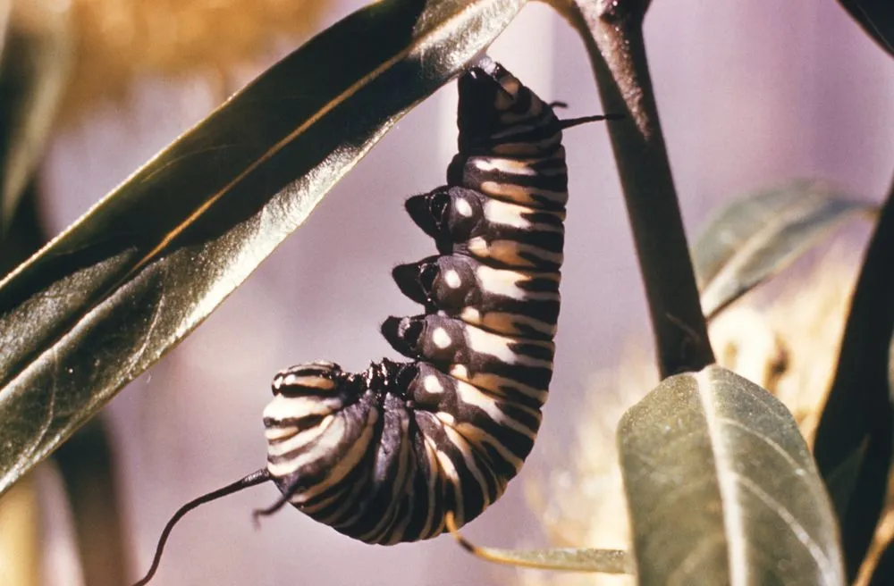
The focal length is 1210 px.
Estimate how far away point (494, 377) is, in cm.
8.4
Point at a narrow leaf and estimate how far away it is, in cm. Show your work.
Pixel: (549, 556)
Edge pixels: (451, 534), (633, 568)
Size in pixels = √((633 − 451)² + (568 − 534)²) = 185 px
Real size ≈ 1.3 cm
Distance from the camera = focal length × real size ÷ size in pixels = 1210 × 1.3 ÷ 185 = 8.5 cm
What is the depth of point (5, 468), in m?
0.071
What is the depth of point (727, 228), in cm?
11.4
